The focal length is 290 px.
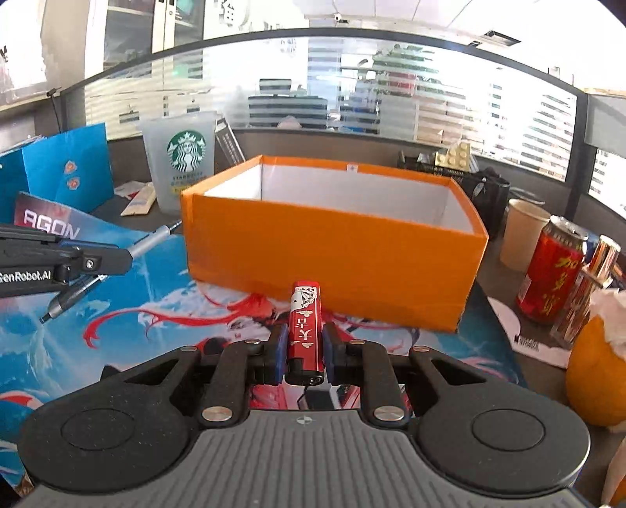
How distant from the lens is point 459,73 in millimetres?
406

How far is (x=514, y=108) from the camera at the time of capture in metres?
0.400

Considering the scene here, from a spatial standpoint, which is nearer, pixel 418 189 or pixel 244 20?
pixel 418 189

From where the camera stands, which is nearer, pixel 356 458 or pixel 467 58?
pixel 356 458

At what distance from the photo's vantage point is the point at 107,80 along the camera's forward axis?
1.901 feet

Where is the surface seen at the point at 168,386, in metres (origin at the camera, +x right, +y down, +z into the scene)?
(-0.034, 0.033, 0.064)

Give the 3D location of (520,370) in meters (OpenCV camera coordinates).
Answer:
(0.203, 0.103, 0.200)

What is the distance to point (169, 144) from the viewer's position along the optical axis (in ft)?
1.379

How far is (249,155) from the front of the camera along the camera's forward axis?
59.3cm

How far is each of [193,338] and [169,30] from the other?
134.2 cm

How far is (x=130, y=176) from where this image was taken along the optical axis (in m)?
0.706

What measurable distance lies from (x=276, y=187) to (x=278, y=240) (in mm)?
213

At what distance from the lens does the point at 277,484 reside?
1.49 inches

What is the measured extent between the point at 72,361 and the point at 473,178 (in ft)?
1.926

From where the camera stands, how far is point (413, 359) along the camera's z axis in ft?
0.278

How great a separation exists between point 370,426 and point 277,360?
0.153ft

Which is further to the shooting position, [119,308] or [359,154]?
[359,154]

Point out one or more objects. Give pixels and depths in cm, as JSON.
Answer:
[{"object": "red drink can", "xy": [552, 270], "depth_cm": 22.3}, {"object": "red lighter", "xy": [305, 324], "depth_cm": 14.4}, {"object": "glossy printed desk mat", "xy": [149, 305], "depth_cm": 27.6}]
